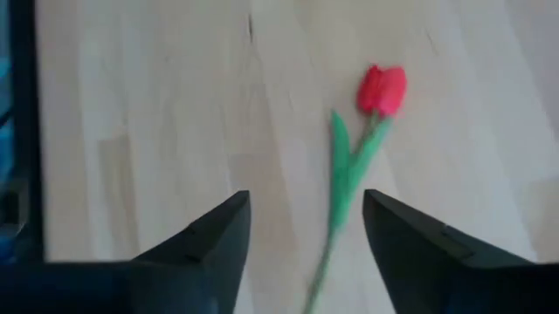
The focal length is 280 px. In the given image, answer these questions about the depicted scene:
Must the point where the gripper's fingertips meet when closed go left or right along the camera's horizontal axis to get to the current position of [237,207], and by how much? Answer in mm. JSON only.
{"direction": "left", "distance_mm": 23}

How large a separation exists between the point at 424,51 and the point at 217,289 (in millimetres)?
282

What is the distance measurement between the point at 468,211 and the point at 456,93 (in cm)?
10.5

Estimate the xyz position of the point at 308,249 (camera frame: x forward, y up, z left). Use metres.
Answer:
(0.248, -0.082, -0.026)

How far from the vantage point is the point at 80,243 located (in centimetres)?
27.1

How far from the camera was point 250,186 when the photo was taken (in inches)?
10.34

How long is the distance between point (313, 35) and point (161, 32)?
16.0 cm

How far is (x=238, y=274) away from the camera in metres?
0.09

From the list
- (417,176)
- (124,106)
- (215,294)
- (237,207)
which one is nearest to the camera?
(215,294)

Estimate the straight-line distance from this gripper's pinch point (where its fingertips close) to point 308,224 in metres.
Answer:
0.15

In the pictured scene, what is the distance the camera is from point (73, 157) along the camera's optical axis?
11.27 inches

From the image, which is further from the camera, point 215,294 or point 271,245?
point 271,245

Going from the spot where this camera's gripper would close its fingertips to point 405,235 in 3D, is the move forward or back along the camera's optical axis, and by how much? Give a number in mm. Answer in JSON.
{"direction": "back", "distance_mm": 31}

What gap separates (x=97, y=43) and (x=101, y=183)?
0.504 feet

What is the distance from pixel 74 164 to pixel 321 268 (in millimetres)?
262

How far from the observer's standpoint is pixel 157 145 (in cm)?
27.9

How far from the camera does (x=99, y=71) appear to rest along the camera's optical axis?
299mm

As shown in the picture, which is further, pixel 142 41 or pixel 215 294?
pixel 142 41

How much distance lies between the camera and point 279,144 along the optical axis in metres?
0.27

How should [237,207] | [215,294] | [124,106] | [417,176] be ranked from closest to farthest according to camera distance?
[215,294]
[237,207]
[417,176]
[124,106]

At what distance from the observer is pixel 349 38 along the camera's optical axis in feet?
0.91

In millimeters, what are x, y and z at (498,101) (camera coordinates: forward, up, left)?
(252, 49, -196)

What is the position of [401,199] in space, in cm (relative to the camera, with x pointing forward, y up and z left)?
(24.7, -3.8, -10.7)

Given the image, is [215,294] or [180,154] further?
[180,154]

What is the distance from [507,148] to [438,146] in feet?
0.19

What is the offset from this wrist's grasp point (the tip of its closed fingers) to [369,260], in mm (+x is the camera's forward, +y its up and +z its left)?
(133, -71, -66)

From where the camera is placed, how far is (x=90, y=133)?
0.947ft
